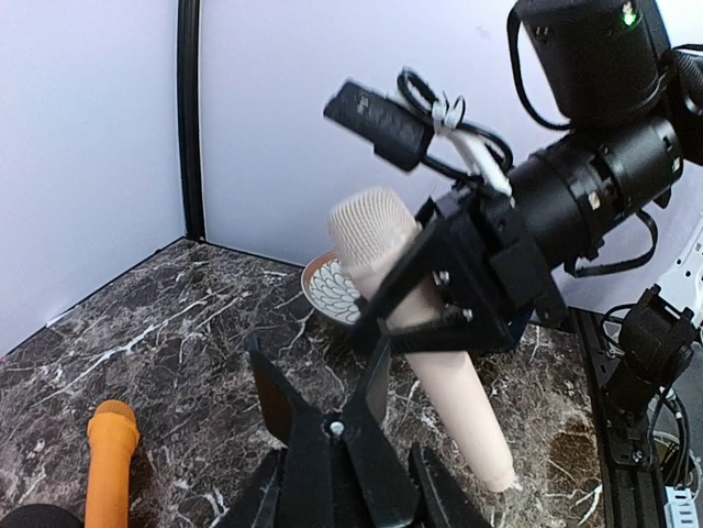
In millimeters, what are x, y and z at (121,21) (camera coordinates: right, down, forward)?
(-347, -382, 434)

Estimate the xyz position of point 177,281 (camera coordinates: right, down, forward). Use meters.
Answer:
(-0.257, 0.024, 0.550)

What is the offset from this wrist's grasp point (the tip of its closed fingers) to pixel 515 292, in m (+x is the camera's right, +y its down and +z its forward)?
(0.067, -0.043, 0.049)

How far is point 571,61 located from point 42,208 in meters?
0.590

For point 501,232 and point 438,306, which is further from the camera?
point 438,306

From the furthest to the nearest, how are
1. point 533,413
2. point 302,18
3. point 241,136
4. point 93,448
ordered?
1. point 241,136
2. point 302,18
3. point 533,413
4. point 93,448

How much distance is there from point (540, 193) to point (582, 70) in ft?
0.194

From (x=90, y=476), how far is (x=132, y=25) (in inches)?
24.28

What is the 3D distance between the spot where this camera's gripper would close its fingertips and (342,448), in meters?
0.011

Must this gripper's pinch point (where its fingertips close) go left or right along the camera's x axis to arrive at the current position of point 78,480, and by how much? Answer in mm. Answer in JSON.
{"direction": "left", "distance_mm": 243}

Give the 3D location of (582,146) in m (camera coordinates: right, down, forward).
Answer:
(0.115, -0.057, 0.150)

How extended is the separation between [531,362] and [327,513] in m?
0.451

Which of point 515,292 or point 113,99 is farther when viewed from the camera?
point 113,99

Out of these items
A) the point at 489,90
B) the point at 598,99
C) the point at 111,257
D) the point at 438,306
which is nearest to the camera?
the point at 598,99

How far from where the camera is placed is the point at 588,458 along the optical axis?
11.76 inches

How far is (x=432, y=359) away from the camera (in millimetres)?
195

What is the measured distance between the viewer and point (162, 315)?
0.473m

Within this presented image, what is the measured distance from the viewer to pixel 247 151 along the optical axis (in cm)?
64.9

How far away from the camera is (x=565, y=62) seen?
0.403 feet

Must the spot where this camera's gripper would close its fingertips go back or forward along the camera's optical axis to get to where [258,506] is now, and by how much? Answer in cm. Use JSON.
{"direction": "back", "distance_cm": 2.5}

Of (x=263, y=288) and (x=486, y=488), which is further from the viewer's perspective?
(x=263, y=288)

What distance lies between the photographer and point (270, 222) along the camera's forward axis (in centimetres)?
69.6

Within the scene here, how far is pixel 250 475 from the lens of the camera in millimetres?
75

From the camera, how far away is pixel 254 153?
64.5cm

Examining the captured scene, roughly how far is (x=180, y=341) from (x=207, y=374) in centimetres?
6.9

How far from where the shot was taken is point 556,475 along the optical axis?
286 millimetres

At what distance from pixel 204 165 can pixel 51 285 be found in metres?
0.377
